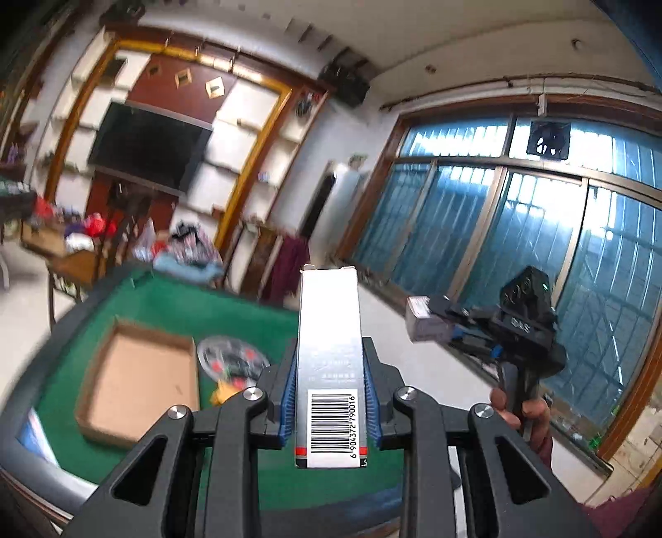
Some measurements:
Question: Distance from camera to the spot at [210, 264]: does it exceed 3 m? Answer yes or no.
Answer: No

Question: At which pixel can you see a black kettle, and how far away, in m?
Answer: Not in this picture

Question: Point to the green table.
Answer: [173, 311]

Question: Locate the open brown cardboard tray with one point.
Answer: [136, 377]

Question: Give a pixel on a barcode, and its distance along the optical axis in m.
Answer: [332, 424], 0.1 m

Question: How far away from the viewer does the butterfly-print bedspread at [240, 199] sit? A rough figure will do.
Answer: No butterfly-print bedspread in this image

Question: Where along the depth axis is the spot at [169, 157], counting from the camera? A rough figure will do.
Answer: 1.8 m

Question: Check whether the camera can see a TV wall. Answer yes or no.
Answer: Yes

